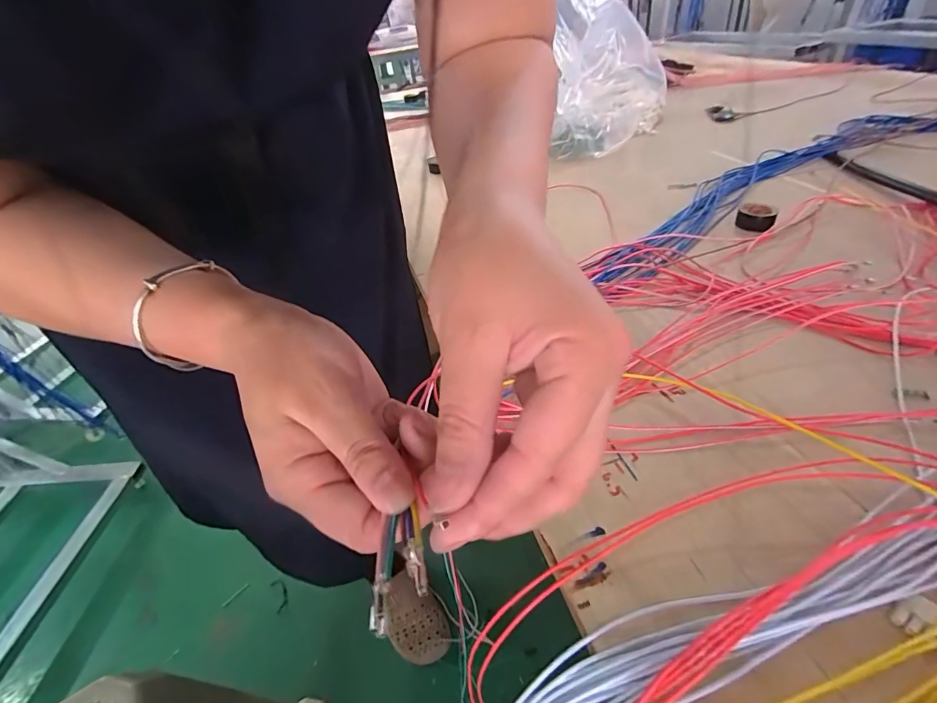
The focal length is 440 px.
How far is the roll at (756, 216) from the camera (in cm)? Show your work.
Edges: (735, 218), (776, 218)
Actual span ≈ 4.7 cm
Apparent span = 776 − 735 = 41 px
Distance = focal length × actual span / apparent span = 440 × 4.7 / 41 = 50.4 cm
